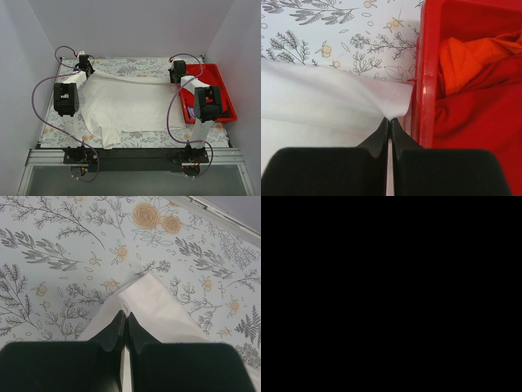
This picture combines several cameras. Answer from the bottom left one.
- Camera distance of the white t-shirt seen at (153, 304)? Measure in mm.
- Roughly 229 mm.
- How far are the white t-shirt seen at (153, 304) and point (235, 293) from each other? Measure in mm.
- My estimate is 136 mm.
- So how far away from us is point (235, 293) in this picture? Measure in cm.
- Roughly 25 cm.
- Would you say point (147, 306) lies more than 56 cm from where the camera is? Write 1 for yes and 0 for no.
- 0
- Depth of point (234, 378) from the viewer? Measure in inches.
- 1 in or so.
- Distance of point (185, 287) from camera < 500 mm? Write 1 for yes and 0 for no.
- 1
